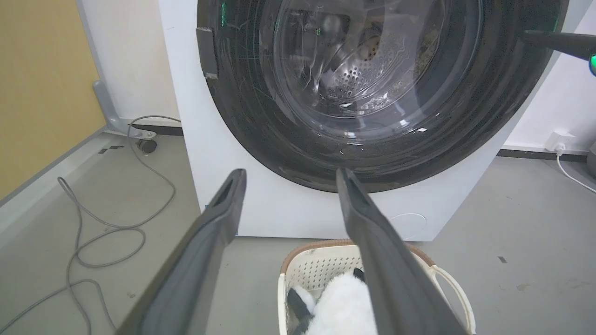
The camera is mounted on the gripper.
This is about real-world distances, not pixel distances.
[request] Can you estimate how far the point at 349,288 is from the point at 263,87? Use a full sentence.
[reply] The distance from the point at 263,87 to the point at 349,288 is 37.8 centimeters.
[request] Locate a white washing machine and estimate the distance from the camera (cm).
[reply] 186,116, 38.0 centimeters
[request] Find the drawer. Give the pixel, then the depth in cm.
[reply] I can't tell, because I don't see any drawer.
